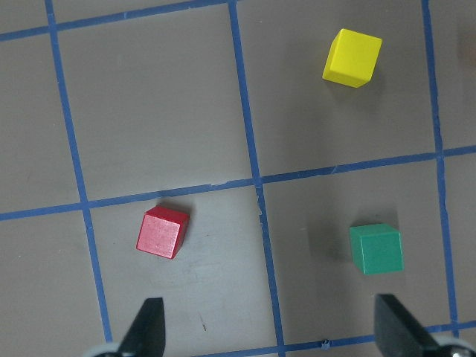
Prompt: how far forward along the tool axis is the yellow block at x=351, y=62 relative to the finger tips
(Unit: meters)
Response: Close to 0.256 meters.

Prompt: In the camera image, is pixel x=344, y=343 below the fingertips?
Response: Yep.

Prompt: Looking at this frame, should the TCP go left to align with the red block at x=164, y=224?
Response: yep

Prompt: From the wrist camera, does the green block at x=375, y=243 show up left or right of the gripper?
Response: Right, I think.

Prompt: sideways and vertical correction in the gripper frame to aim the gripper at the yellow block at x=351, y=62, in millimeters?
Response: It's 113 millimeters right and 164 millimeters up in the gripper's frame.

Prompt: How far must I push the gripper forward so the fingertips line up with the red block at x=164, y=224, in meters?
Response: About 0.255 meters.

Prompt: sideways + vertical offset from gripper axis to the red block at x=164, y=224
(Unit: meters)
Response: Aligning the claw with the red block at x=164, y=224 in the gripper's frame takes 0.106 meters left and 0.026 meters down.

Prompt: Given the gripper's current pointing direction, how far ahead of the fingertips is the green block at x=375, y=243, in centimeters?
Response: 24.7 centimeters in the pointing direction.

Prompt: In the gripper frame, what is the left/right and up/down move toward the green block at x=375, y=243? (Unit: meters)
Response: To line the gripper up with the green block at x=375, y=243 in its own frame, it should move 0.147 meters right and 0.046 meters down.

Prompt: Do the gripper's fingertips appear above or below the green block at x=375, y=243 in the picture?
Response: In the picture, the gripper's fingertips are below the green block at x=375, y=243.

